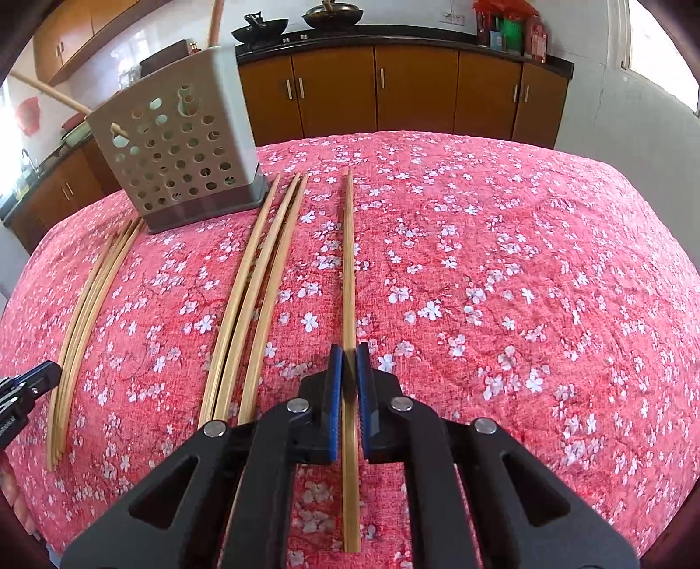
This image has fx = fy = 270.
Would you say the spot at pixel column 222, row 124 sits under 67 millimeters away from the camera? No.
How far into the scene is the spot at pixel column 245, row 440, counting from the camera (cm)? Around 6.3 centimeters.
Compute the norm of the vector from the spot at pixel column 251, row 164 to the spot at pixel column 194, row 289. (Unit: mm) Roughly 116 millimeters.
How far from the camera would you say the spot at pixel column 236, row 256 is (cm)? The depth is 18.1 centimeters.
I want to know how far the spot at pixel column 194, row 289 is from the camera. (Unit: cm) Estimated at 16.4 centimeters.
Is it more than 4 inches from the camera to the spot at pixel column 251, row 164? Yes.
